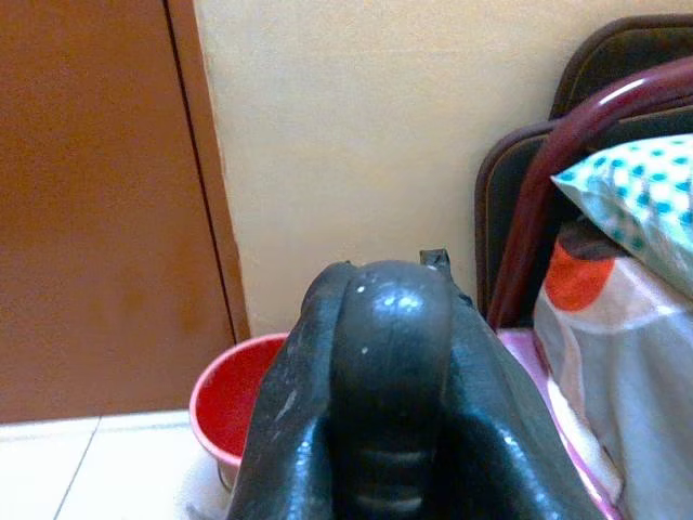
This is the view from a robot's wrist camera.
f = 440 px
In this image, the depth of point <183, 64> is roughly sixty-one centimetres.
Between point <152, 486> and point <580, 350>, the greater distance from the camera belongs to point <152, 486>.
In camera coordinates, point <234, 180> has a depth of seventy-two centimetres.
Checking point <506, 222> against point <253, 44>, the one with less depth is point <253, 44>.
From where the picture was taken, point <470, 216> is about seventy-seven centimetres away.
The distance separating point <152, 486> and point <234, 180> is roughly sixty-two centimetres.
